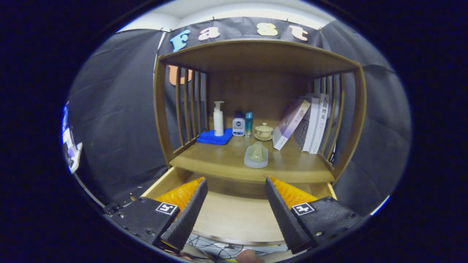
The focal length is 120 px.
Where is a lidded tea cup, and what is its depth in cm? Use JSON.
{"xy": [264, 132], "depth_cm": 50.3}
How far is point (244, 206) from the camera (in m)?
0.29
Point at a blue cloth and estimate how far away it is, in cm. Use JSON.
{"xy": [214, 139], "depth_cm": 49.4}
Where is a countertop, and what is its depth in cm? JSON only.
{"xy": [219, 160], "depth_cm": 36.8}
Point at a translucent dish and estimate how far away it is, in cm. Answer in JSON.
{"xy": [256, 155], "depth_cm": 32.8}
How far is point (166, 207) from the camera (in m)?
0.06
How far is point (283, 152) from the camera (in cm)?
42.4
